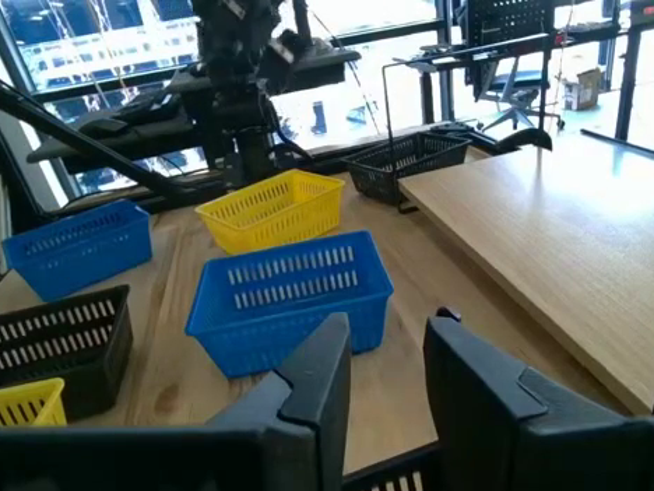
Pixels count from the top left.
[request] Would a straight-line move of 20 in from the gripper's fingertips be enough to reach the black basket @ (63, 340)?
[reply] Yes
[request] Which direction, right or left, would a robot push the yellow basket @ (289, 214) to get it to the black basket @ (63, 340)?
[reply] left
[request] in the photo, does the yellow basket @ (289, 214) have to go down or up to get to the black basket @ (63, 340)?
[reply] down
